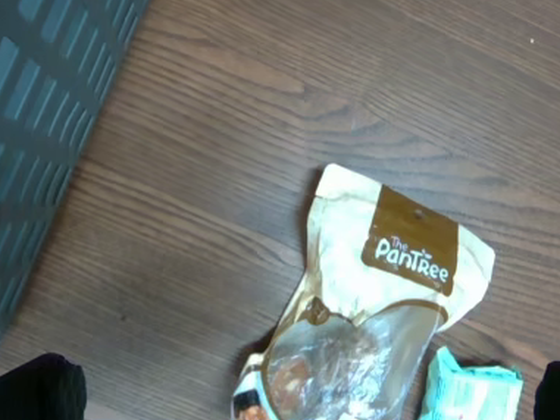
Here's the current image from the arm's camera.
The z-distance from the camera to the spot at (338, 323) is 13 inches.
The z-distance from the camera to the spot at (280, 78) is 15 inches.
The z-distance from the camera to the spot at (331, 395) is 13 inches.
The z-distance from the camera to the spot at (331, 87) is 15 inches.
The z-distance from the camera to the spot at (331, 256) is 13 inches.
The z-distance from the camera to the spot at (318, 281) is 14 inches.
